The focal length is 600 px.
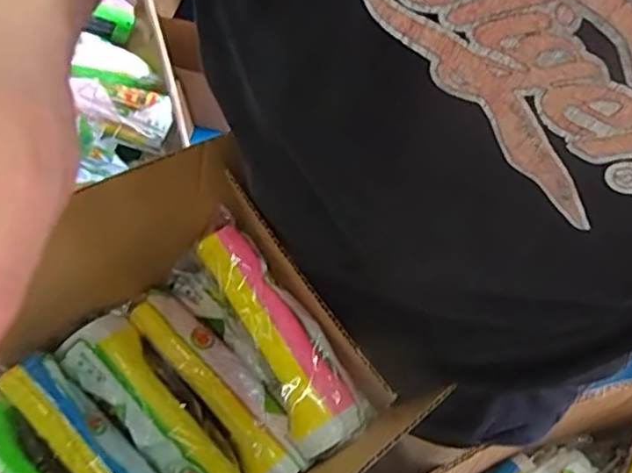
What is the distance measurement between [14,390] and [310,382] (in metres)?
0.183

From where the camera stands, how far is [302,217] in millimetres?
295

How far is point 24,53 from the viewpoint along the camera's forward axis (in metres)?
0.188

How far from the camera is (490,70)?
18.7 cm

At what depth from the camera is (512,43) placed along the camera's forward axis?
176 millimetres

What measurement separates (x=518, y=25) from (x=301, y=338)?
26.6 centimetres

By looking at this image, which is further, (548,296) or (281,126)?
(281,126)

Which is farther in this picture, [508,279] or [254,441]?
[254,441]

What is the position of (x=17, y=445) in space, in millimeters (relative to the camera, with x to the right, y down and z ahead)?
(-179, 127, 373)

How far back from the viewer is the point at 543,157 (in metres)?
0.190

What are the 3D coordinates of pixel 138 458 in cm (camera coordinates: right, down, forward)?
(-11.2, 14.1, 38.2)

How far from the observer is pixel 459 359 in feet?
1.094

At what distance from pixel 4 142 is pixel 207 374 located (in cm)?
28.4

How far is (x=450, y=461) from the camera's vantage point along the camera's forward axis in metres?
0.459

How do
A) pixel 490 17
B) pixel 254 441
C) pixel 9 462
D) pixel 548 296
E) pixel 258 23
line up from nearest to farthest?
pixel 490 17 → pixel 548 296 → pixel 258 23 → pixel 9 462 → pixel 254 441

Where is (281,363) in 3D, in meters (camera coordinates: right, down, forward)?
(-0.022, 0.083, 0.387)

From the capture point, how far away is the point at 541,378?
0.319 meters

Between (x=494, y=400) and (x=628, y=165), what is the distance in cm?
26.5

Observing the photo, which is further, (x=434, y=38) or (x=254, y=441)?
(x=254, y=441)

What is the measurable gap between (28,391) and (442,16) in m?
0.341

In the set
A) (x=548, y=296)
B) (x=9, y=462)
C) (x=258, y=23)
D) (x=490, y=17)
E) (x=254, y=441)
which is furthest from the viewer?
(x=254, y=441)

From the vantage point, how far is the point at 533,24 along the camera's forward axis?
6.55 inches

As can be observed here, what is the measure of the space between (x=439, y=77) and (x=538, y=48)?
37 millimetres
